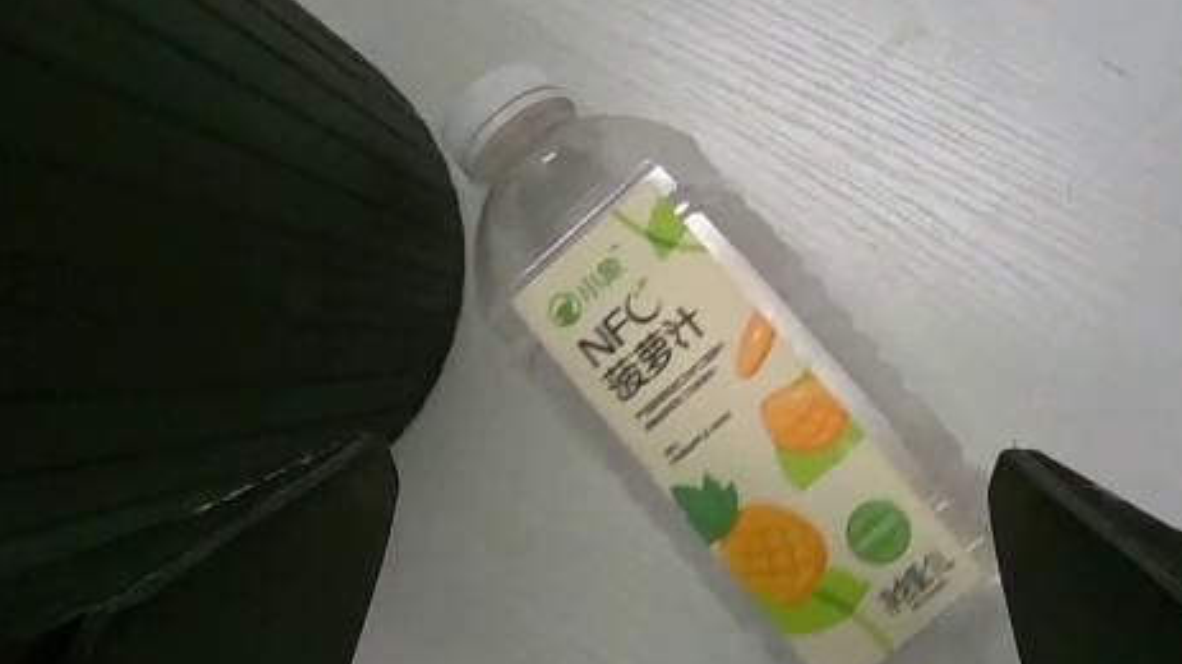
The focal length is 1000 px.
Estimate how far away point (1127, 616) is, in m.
0.101
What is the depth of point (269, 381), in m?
0.247
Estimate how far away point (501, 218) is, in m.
0.286
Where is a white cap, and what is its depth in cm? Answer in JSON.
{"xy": [511, 90], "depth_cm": 30.2}
